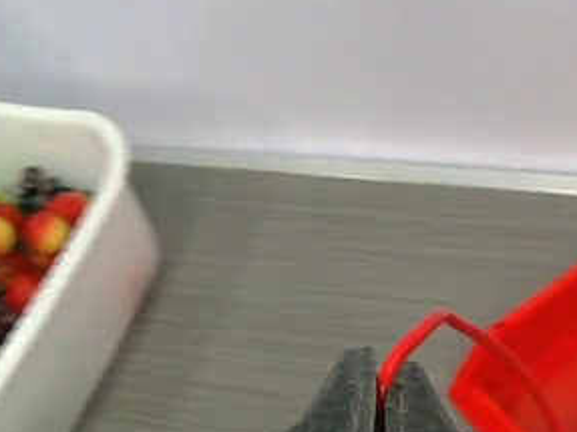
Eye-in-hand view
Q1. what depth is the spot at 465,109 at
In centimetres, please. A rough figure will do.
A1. 72 centimetres.

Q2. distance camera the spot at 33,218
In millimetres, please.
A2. 743 millimetres.

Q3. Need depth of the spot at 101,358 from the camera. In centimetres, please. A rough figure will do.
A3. 71 centimetres.

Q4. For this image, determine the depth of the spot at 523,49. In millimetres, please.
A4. 646 millimetres.

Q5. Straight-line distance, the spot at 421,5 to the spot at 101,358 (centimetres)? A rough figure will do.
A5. 41 centimetres.

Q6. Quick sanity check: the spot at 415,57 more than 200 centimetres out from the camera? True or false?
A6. False.

